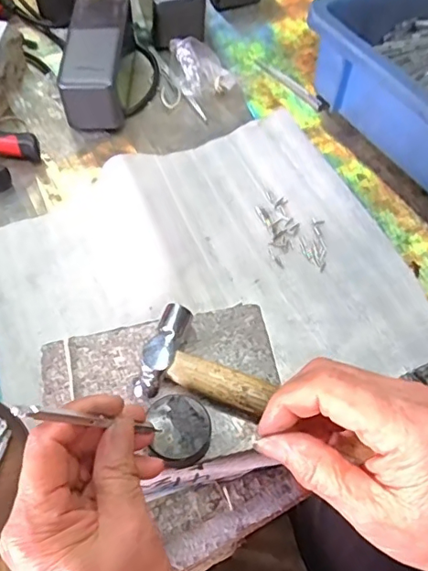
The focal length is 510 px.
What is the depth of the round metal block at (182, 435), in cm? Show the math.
Edges: (177, 392), (177, 468)
Real size ~ 4.3 cm
Apparent size = 468 - 392 = 76 px
Distance from the camera = focal length * real size / apparent size = 510 * 4.3 / 76 = 28.9 cm
